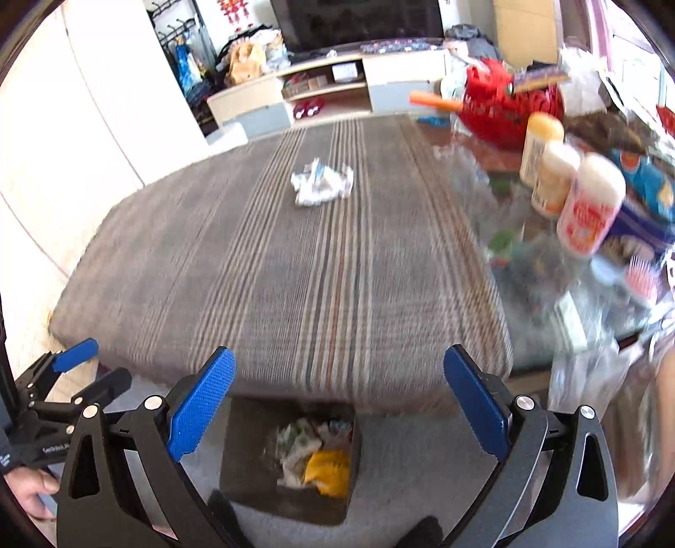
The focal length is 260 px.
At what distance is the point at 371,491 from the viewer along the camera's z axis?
392 mm

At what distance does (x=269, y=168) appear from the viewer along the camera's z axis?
1.384ft

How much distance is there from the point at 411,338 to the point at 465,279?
2.95 inches

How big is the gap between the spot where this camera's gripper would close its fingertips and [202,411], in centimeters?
7.4

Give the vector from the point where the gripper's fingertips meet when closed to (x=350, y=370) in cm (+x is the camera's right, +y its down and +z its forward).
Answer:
(0.9, 3.5, 6.0)

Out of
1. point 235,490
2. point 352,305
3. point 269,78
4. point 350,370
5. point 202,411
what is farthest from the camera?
point 269,78

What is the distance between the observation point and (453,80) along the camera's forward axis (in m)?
1.043

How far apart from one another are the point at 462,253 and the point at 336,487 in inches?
14.54

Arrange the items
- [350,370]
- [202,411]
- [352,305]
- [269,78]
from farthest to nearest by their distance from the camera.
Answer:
[269,78], [352,305], [350,370], [202,411]

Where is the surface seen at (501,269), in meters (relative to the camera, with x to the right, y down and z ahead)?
(0.218, -0.011, 0.294)

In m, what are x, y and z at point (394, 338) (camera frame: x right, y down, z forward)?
(0.045, 0.048, 0.197)

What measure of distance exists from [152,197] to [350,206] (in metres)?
0.574

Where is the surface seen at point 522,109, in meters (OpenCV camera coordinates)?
(0.249, -0.226, 0.227)

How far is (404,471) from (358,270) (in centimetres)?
44.7

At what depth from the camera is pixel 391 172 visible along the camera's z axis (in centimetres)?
33.1

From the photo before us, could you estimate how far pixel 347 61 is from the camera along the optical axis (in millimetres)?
1094

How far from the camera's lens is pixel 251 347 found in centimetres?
21.9

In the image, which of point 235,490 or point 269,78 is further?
point 269,78

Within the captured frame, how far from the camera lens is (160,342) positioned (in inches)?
9.63

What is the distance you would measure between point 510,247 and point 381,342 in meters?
0.249

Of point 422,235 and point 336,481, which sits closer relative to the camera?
point 422,235

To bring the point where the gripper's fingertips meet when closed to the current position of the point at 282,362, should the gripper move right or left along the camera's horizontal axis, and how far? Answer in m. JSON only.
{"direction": "left", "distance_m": 0.047}

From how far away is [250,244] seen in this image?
304 millimetres

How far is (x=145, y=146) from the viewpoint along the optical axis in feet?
2.442

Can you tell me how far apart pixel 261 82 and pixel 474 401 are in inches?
66.40

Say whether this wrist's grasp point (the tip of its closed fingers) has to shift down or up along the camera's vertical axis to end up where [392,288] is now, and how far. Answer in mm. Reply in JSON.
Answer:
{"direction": "up", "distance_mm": 27}
